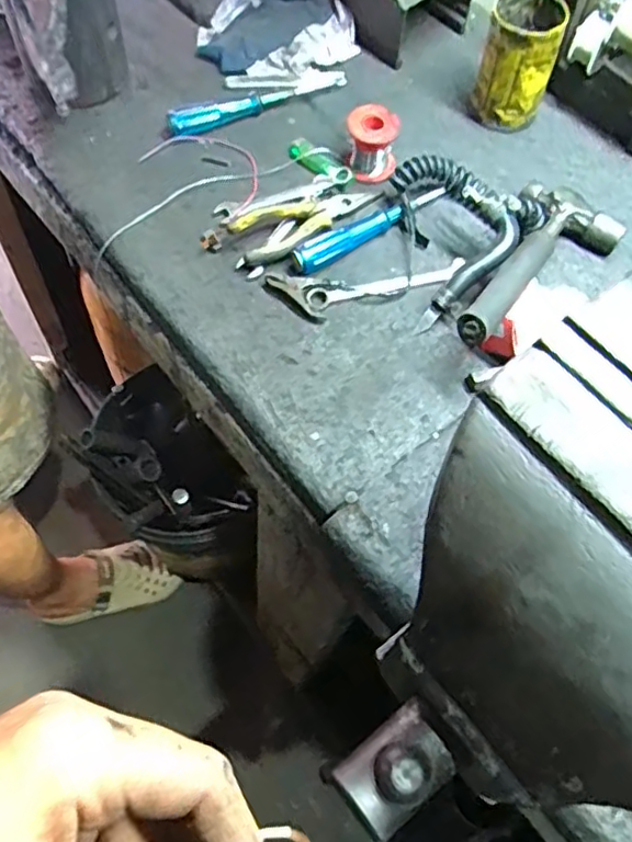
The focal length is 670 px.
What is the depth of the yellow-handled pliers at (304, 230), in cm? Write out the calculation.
Edge pixels: (243, 265), (359, 193)
Physical size across the line of sight ≈ 13.3 cm
Size in the image = √((359 - 243)² + (265 - 193)²) = 137 px
Distance = focal length × physical size / size in the image = 670 × 13.3 / 137 = 65.0 cm
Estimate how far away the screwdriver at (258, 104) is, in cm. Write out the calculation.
Edge pixels: (166, 128), (345, 77)
Physical size across the line of sight ≈ 20.4 cm
Size in the image = √((345 - 166)² + (128 - 77)²) = 186 px
Distance = focal length × physical size / size in the image = 670 × 20.4 / 186 = 73.5 cm
